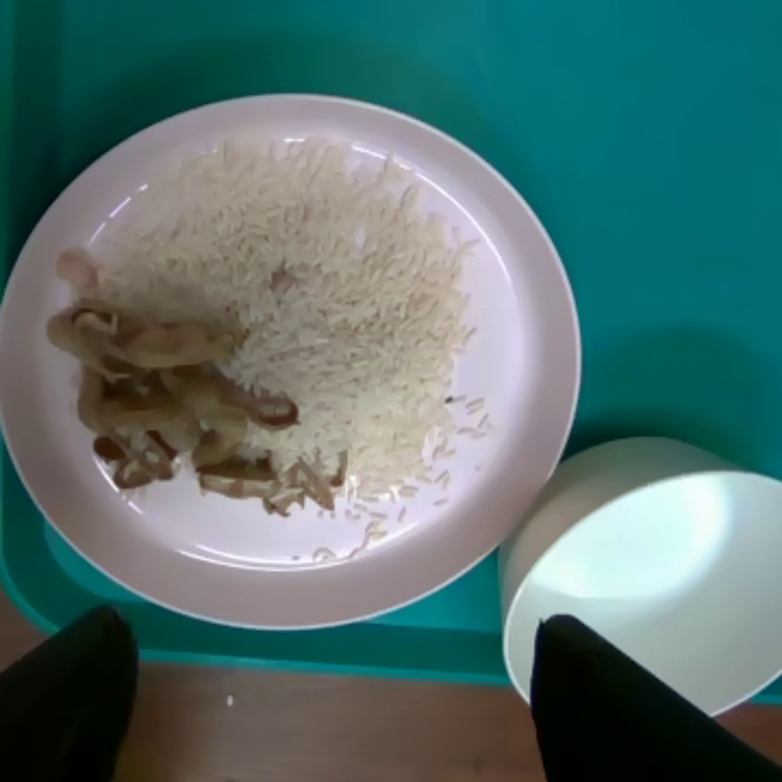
In the pointing direction, the distance still to close between the jaws and the white plate at <531, 372> is 14.8 centimetres.
Along the gripper's pointing direction, the beige food scraps at <172, 402> lies ahead of the fingertips by 12.5 centimetres.
The gripper is lined up with the rice at <289, 294> once it moves 1.4 centimetres left and 0.4 centimetres up.
Aligning the TCP with the teal tray at <683, 177> requires a shift to the right.
With respect to the gripper tips, the lateral displacement of the beige food scraps at <172, 402> is 5.0 centimetres left.
